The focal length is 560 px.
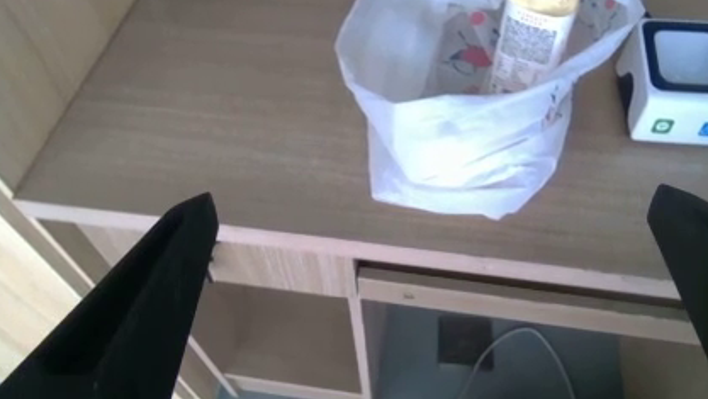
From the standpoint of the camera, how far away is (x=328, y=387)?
3.279 ft

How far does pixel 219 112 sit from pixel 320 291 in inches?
8.42

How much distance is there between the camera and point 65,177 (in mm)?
548

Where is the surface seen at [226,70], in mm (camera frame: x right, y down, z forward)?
(-137, -138, 631)

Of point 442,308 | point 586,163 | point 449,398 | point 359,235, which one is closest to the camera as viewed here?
point 359,235

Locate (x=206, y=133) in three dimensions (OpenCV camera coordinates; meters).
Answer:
(-0.146, -0.064, 0.576)

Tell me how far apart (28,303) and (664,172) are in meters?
0.739

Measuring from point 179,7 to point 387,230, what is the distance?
406 mm

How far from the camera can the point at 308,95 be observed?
602 millimetres

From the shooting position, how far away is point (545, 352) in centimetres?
113.8

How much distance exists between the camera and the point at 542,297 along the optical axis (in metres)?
0.563

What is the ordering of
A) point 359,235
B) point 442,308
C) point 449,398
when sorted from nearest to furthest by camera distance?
point 359,235, point 442,308, point 449,398

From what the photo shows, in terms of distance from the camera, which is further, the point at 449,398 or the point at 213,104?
the point at 449,398

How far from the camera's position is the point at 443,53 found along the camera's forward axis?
62.6 centimetres

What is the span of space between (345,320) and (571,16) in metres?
0.733

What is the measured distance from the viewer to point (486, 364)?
1128mm

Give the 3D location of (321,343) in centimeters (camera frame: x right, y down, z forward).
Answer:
(-5.9, 27.1, 104.7)

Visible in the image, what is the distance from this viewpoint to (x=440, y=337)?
116.8 centimetres

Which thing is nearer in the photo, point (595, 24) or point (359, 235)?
point (359, 235)

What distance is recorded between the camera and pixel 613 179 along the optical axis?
52.5 cm

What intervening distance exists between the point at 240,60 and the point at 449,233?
1.032 ft

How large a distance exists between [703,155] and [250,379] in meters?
0.806

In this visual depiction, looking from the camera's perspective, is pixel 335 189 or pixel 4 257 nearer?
pixel 335 189
